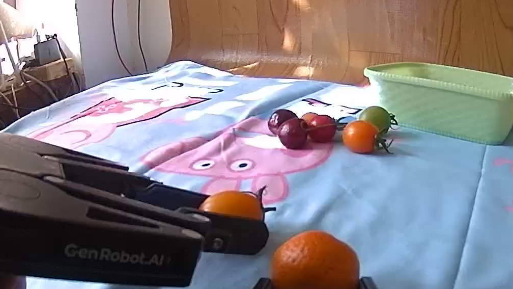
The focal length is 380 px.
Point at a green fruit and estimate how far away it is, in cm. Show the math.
Pixel: (374, 114)
Endpoints: (365, 108), (390, 127)
Apparent span = √((390 − 365)² + (127 − 108)²) = 31 px
Actual span ≈ 2.8 cm
Depth = focal length × actual span ÷ apparent span = 380 × 2.8 ÷ 31 = 34.3 cm
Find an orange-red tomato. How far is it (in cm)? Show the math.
Pixel: (360, 135)
Endpoints: (342, 133), (376, 139)
Apparent span = √((376 − 342)² + (139 − 133)²) = 35 px
Actual span ≈ 2.9 cm
Depth = focal length × actual span ÷ apparent span = 380 × 2.9 ÷ 35 = 31.5 cm
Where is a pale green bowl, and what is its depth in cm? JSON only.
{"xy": [462, 103], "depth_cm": 32.2}
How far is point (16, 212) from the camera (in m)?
0.08
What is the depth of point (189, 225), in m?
0.14
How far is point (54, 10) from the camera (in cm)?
67.4
